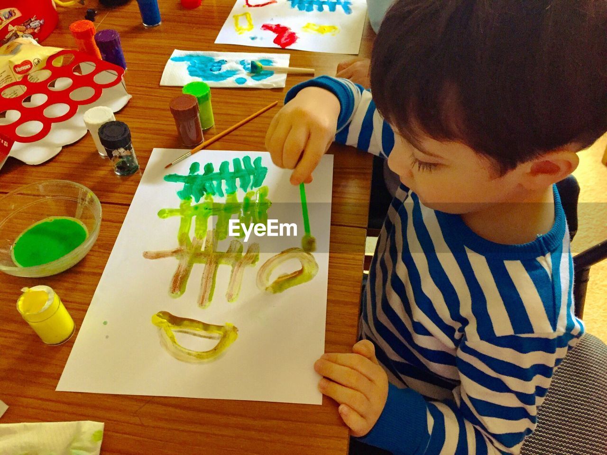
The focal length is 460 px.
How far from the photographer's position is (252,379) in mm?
522

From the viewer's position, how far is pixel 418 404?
1.86ft

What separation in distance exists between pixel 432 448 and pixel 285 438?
8.0 inches

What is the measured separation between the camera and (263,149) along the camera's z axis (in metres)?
0.79

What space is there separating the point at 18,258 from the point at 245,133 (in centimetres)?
40

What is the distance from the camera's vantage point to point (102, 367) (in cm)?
53

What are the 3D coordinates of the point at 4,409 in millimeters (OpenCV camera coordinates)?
(-324, 197, 499)

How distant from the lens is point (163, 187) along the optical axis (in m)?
0.73

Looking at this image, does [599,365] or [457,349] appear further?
[599,365]

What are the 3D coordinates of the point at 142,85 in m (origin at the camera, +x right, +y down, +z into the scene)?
(-0.31, -0.28, 0.90)

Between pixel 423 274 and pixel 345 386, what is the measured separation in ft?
0.68

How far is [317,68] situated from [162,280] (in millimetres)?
551

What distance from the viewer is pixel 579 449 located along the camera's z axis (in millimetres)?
655

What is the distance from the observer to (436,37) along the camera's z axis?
426mm

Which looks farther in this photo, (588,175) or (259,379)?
(588,175)

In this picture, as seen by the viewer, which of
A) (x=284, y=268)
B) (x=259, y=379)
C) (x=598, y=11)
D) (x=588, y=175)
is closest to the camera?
(x=598, y=11)

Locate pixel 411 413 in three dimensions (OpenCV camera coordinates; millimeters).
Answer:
(130, 225, 557)

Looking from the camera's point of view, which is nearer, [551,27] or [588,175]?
[551,27]

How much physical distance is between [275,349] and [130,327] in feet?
0.60

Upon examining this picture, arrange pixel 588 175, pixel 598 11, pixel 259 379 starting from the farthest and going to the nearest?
pixel 588 175
pixel 259 379
pixel 598 11

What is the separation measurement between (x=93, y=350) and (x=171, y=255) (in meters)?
0.16

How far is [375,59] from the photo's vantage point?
50 cm

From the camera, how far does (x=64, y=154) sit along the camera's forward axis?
776 mm
